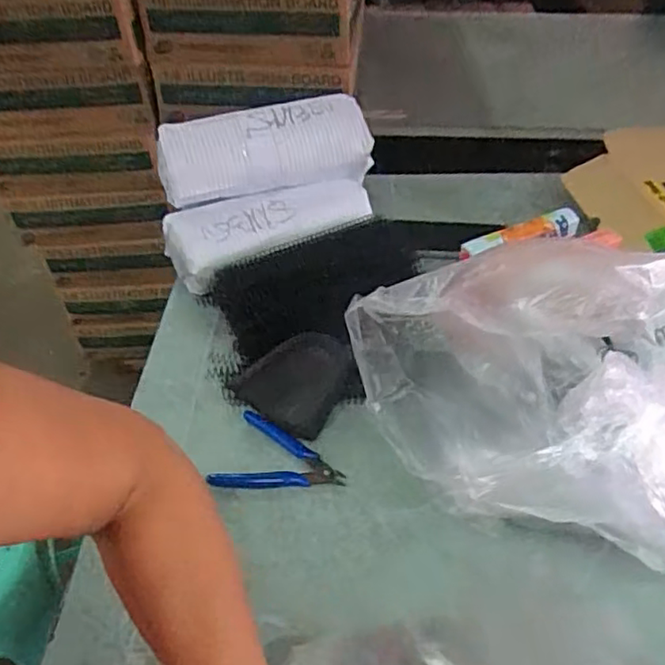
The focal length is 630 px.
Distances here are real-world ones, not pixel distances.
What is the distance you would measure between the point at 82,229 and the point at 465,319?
4.627 feet

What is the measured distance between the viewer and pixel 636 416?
390 millimetres

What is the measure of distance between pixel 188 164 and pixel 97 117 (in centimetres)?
69.7

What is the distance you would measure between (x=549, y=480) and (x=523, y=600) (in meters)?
0.163

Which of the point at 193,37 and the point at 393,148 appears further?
the point at 393,148

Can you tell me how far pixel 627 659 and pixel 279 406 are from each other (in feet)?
1.214

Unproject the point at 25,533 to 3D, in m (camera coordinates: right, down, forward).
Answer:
(-0.140, 0.092, 0.287)

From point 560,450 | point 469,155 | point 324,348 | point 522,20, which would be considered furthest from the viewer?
point 522,20

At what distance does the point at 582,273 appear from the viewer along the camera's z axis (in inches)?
18.99

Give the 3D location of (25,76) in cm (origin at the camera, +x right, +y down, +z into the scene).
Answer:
(-68.3, -57.1, 139.7)

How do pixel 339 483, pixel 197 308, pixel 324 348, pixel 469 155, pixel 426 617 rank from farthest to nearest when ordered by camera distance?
pixel 469 155 → pixel 197 308 → pixel 324 348 → pixel 339 483 → pixel 426 617

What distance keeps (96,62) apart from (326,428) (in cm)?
110.7

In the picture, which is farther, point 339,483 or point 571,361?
point 339,483

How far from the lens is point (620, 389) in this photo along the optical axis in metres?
0.404

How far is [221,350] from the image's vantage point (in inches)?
27.88

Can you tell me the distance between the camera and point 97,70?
4.538ft

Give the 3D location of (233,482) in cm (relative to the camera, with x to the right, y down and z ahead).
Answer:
(-9.2, 13.9, 58.3)

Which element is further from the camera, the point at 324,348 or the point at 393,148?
the point at 393,148

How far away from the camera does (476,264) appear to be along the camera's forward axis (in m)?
0.506

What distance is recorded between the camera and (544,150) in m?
1.547

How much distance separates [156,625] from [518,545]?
33.3 centimetres

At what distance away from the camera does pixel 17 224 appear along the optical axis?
66.68 inches

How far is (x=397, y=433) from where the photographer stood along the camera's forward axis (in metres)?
0.478
